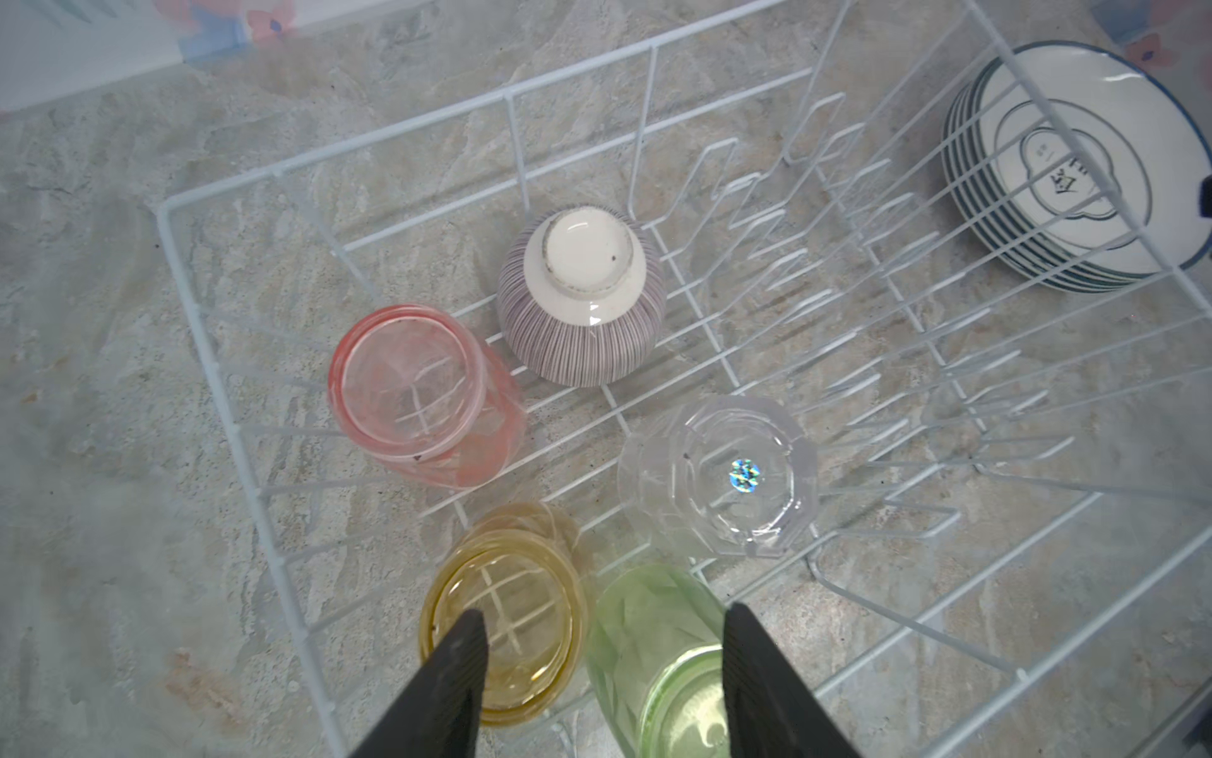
- The dish rack at <974, 390> stays put; to reach it, must the pink tumbler move farther from the camera or closer to it?
- Farther.
- which way does the dish rack at <974, 390> need to move to get to the bowl at <582, 285>? left or right?
- Left.
- quick one: does the dish rack at <974, 390> move right or left to get to the pink tumbler?
- Left.
- Is the bowl at <582, 285> too wide for a parallel gripper with a 200 millimetres stroke? (yes/no)
- No.
- Using the dish rack at <974, 390> as the baseline, is the bowl at <582, 285> closer to the camera or farther from it?
- Closer.
